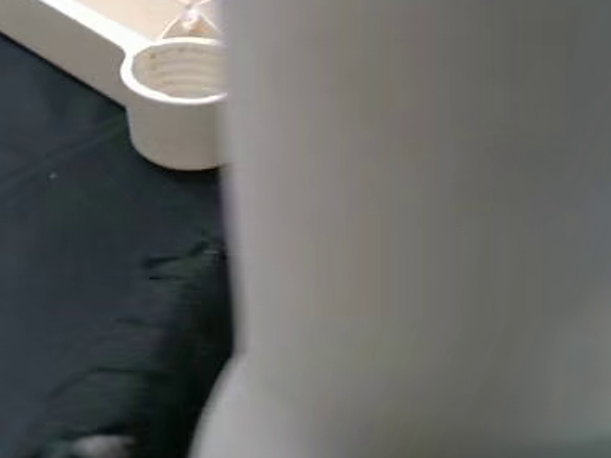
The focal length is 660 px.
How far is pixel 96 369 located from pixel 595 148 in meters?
0.05

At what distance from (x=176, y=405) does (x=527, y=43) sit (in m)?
0.05

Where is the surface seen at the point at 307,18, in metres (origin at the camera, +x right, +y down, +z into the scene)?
(0.000, -0.017, 0.053)

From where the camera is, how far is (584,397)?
60 mm

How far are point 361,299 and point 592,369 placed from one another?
0.02m

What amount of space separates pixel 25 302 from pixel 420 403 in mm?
193

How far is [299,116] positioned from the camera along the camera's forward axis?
56 mm

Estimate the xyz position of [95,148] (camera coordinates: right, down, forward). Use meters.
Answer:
(-0.089, -0.034, 0.286)

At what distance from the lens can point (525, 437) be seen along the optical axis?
0.06 meters

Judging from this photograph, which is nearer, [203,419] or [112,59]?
[203,419]

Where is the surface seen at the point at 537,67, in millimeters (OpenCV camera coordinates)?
(17, -12, 47)

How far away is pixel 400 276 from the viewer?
0.186 feet

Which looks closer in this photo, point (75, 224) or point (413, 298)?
point (413, 298)

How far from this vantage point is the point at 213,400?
69 mm

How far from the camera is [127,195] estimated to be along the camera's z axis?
0.867 ft

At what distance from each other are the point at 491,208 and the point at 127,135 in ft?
0.86

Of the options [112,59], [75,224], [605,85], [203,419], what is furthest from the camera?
[112,59]

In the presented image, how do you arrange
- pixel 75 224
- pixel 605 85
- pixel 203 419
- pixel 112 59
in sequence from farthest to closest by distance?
pixel 112 59 > pixel 75 224 > pixel 203 419 > pixel 605 85

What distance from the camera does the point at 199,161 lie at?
10.85 inches

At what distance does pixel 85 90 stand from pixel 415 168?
11.70 inches

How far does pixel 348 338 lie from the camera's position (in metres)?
0.06

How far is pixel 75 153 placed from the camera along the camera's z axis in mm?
283

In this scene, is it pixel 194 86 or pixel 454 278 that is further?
pixel 194 86
